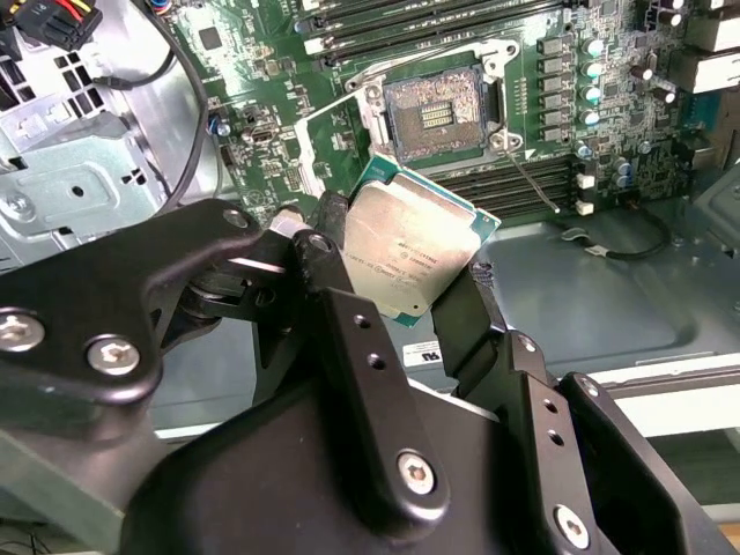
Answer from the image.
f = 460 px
Input: Guess how far the point at (x=527, y=301) is from the lens. In meters, please.
Output: 0.274 meters
Input: Let me know whether the cpu cover seen at (x=305, y=148) is farther from the camera than 0.1 meters.
Output: Yes
Input: What's the z-distance of the point at (x=204, y=128) from the camera (meters)?
Output: 0.266 meters
Input: What's the camera's distance to the point at (x=665, y=473) (meters)?
Output: 0.093 meters
Input: What distance is the point at (x=710, y=142) from the camera at (meters)?
Output: 0.274 meters
Input: Given the point at (x=562, y=397) and the point at (x=322, y=126), return the one closer to the camera.
Output: The point at (x=562, y=397)
Input: Determine whether the point at (x=534, y=526) is located at a distance greater than 0.03 meters from the camera.
Output: Yes
